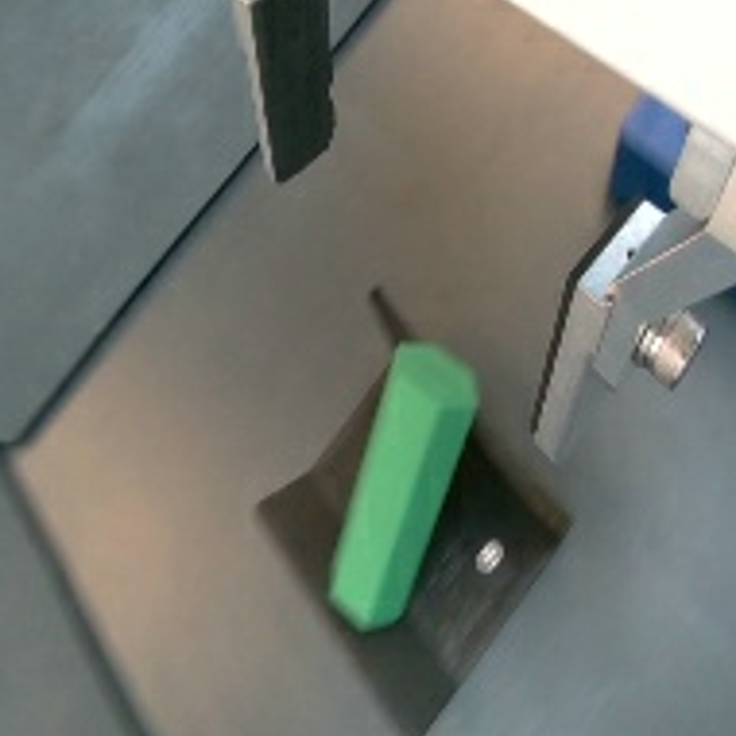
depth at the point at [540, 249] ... 35.0 cm.
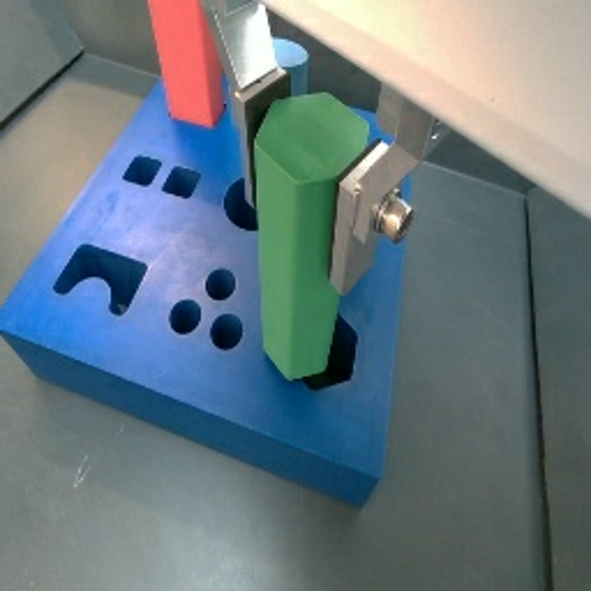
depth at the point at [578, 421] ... 22.2 cm.
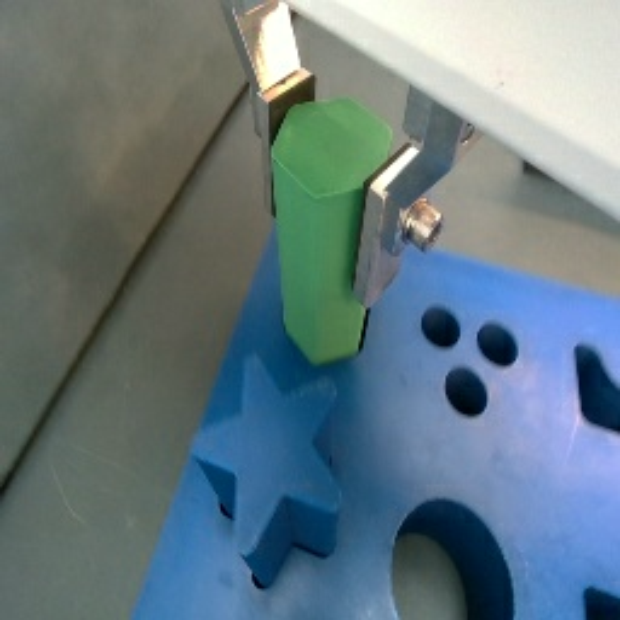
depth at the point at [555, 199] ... 29.1 cm.
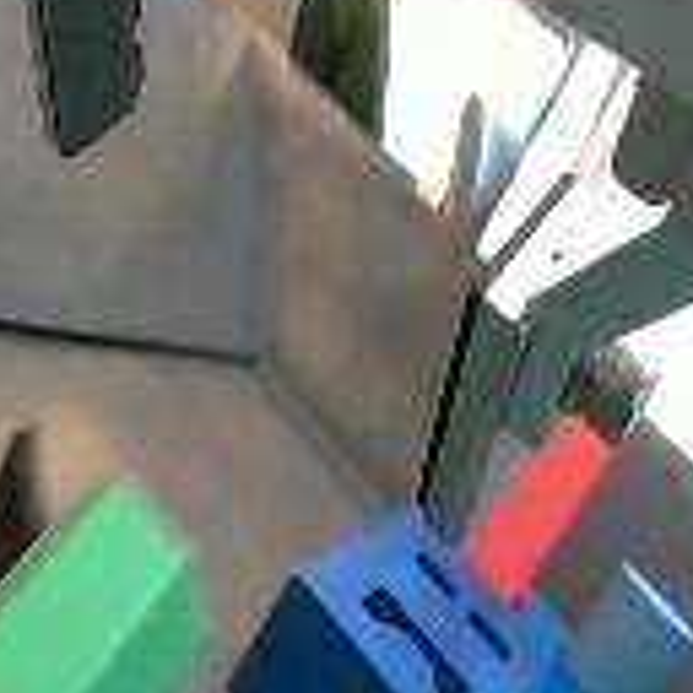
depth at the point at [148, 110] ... 54.9 cm.
